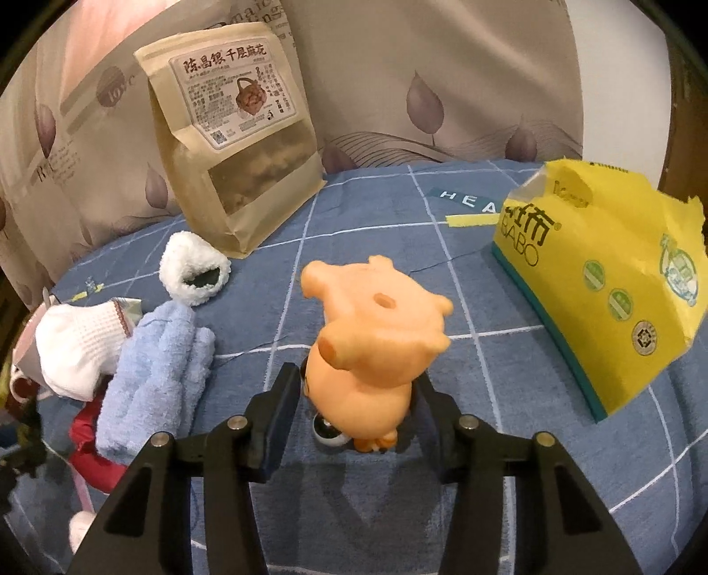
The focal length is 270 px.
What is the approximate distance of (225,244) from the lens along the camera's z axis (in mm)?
251

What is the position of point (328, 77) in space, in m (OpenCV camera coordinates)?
(-0.031, -0.290, 0.266)

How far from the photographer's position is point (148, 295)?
0.795 feet

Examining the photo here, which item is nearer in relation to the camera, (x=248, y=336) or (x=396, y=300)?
(x=396, y=300)

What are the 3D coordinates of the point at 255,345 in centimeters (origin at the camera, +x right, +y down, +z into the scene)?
(-6.5, 3.0, 17.1)

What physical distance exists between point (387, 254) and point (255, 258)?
0.124 m

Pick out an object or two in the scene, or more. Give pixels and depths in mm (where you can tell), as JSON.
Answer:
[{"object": "orange toy pig", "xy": [376, 327], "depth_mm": 80}, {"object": "brown paper bag", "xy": [235, 151], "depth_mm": 204}, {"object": "yellow carton", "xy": [611, 288]}]

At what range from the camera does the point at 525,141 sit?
0.299m

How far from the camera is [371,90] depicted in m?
0.283

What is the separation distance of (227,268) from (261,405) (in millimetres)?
173

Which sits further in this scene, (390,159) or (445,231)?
(390,159)

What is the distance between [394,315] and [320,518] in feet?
0.323

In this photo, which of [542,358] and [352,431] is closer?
[352,431]

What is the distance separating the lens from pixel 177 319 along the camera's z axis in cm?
15.4

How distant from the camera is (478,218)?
23.3 cm

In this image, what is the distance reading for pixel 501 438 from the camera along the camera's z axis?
0.067 m

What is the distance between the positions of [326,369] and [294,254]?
0.160 m

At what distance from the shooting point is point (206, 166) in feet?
0.606
